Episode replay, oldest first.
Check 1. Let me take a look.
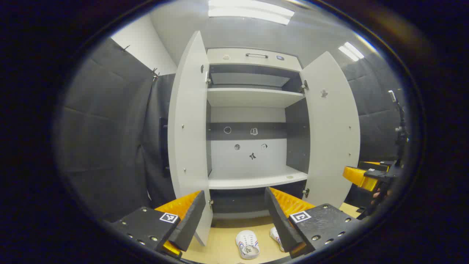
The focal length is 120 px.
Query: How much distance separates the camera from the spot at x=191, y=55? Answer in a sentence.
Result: I'd say 8.9 inches.
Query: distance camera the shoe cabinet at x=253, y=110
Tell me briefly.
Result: About 29.1 inches from the camera.
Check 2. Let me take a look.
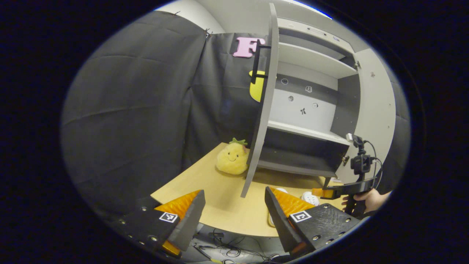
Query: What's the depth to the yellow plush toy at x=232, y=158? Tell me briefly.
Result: Somewhere near 22.5 inches.
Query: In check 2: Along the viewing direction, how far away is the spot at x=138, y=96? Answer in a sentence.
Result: I'd estimate 22.3 inches.
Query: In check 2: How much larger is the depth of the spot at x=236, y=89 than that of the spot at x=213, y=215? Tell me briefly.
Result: About 22.5 inches.
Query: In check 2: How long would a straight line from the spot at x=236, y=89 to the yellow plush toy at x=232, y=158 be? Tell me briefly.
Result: Approximately 24.9 inches.
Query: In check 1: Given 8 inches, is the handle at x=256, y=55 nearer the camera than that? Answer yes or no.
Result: No.
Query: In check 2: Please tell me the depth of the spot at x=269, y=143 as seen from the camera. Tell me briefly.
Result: Maybe 29.4 inches.
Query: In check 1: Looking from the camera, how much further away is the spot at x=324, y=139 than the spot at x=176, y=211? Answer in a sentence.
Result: My estimate is 11.6 inches.
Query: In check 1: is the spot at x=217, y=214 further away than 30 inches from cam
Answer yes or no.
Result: No.
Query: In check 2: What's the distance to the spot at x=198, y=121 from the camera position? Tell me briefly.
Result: Maybe 41.1 inches.
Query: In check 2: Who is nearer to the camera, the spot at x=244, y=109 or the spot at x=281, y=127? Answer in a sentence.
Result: The spot at x=281, y=127 is closer to the camera.
